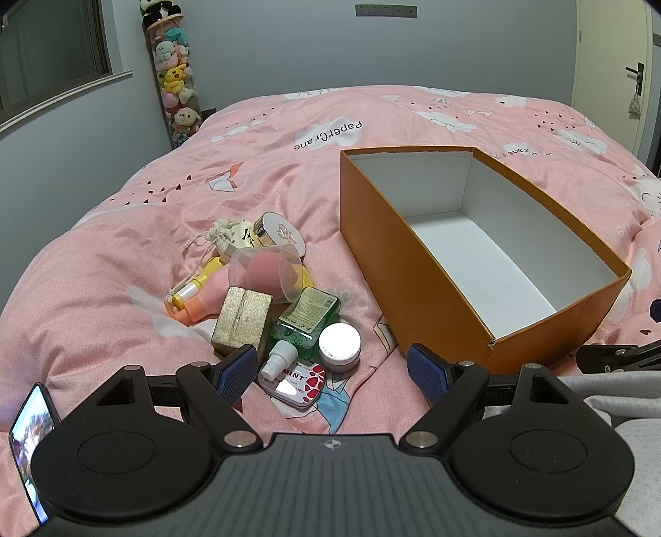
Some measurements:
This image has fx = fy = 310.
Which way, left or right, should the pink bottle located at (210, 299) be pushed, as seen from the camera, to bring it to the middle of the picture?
right
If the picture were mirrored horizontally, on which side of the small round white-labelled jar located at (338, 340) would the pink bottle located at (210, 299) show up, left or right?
right
